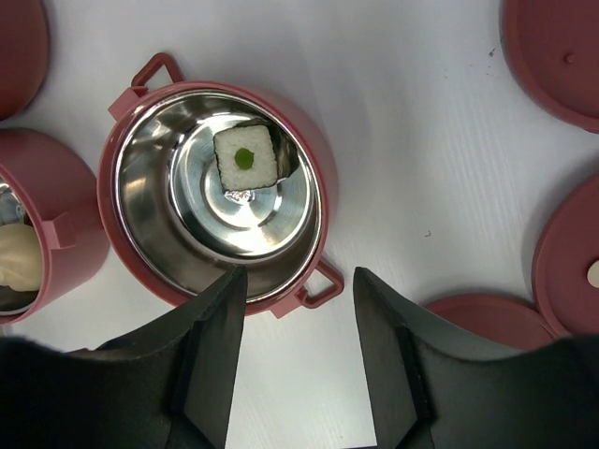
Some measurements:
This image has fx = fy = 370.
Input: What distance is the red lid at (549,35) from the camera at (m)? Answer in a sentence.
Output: The distance from the camera to the red lid at (549,35) is 0.210 meters.
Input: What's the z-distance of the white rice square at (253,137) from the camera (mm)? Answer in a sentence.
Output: The camera sees the white rice square at (253,137) at a depth of 235 millimeters.
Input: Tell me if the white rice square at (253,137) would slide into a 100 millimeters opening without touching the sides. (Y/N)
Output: Y
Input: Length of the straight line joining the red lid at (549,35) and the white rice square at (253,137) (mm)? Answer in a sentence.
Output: The segment joining the red lid at (549,35) and the white rice square at (253,137) has a length of 185 millimeters.
